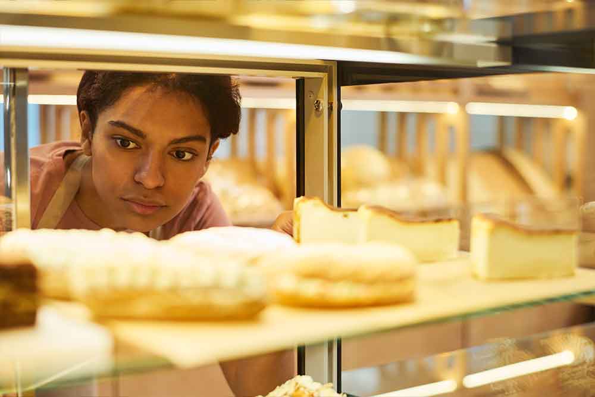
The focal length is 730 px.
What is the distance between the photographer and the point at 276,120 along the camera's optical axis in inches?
52.7

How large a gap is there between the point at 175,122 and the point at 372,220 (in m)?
0.33

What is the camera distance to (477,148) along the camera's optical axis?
9.95 feet

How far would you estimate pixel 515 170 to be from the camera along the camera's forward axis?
2.93 metres

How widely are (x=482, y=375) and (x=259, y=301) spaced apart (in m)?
0.70

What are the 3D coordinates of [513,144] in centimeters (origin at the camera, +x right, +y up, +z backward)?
(85, 21, -286)

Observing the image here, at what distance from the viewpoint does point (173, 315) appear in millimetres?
669

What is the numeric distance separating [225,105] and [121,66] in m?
0.22

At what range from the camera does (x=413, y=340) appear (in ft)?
7.13

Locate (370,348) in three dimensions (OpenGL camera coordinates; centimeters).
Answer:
(14, -28, -135)

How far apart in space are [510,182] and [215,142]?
2.03 meters

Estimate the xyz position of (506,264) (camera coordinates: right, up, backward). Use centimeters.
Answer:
(26, -8, -92)

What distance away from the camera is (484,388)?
48.4 inches

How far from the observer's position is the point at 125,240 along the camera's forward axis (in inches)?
30.1

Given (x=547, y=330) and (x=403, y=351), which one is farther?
(x=403, y=351)

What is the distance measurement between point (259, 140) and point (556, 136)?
3.32 ft

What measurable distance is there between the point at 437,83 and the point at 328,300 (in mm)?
2068

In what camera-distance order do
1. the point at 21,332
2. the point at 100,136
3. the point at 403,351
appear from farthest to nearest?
the point at 403,351 → the point at 100,136 → the point at 21,332

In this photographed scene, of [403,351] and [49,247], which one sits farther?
[403,351]

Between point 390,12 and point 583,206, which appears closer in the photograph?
point 390,12

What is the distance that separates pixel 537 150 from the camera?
2.78m

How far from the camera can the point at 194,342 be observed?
24.6 inches

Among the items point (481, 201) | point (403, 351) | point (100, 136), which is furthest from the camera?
point (481, 201)
